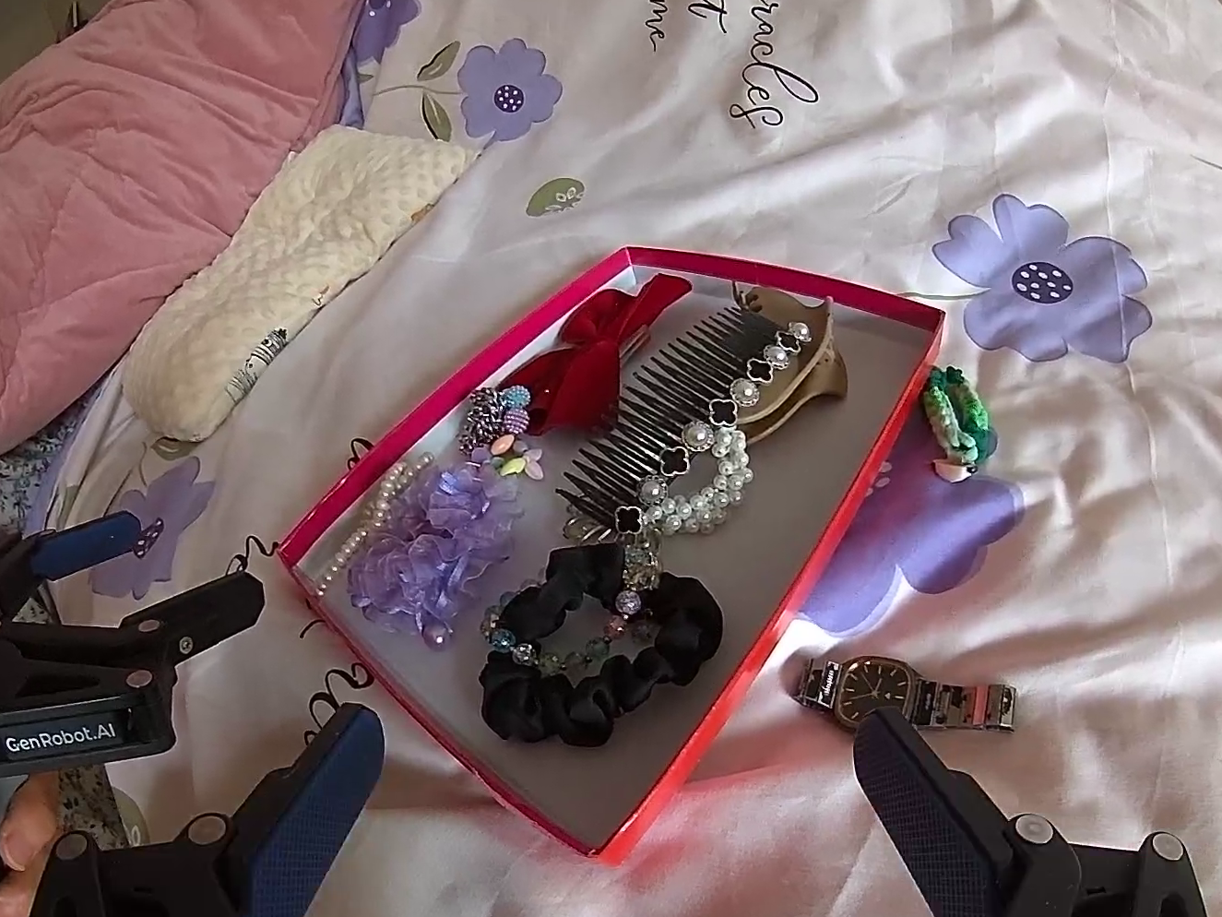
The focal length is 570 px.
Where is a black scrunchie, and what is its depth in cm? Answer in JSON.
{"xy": [527, 704], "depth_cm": 17.4}
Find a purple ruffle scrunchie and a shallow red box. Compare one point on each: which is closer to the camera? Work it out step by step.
Purple ruffle scrunchie: at (451, 525), depth ~ 21.2 cm
Shallow red box: at (594, 800), depth ~ 15.7 cm
Compare the depths: 15.7 < 21.2
Closer to the camera: shallow red box
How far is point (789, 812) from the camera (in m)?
0.150
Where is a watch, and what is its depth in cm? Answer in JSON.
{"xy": [856, 687], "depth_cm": 18.5}
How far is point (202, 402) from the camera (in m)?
0.370
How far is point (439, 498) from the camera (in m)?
0.220
